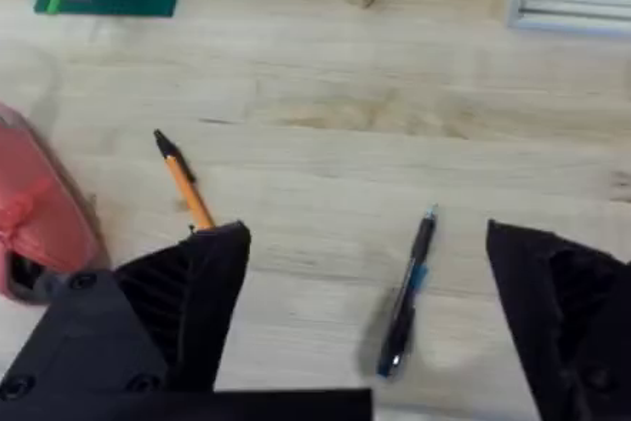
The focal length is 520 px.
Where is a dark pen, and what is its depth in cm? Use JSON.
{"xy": [394, 350], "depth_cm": 39.9}
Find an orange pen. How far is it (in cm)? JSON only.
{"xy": [182, 174], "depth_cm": 46.8}
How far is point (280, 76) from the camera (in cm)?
49.5
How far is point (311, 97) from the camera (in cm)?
48.3
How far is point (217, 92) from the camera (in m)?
0.499
